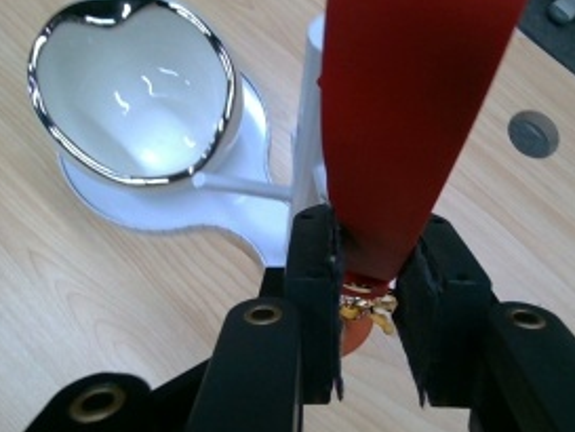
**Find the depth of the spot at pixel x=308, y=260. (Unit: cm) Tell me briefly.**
The distance between the lens and the spot at pixel x=308, y=260 is 8.2cm.

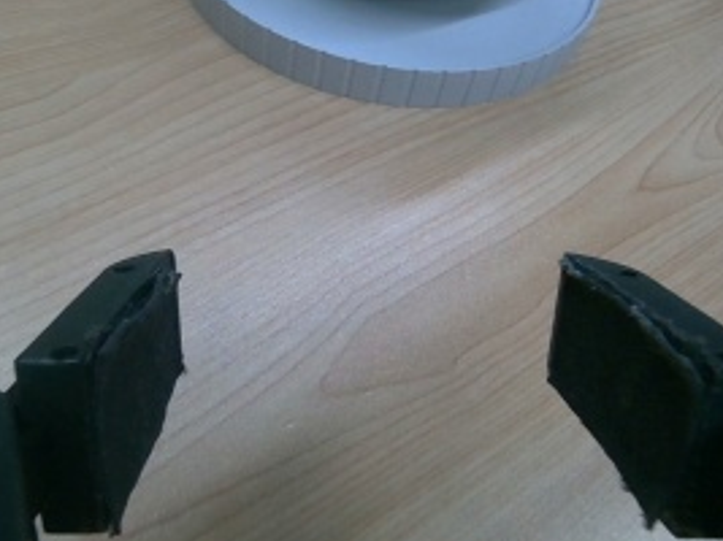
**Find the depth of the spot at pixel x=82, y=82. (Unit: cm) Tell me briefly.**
The distance between the lens and the spot at pixel x=82, y=82 is 18.1cm.

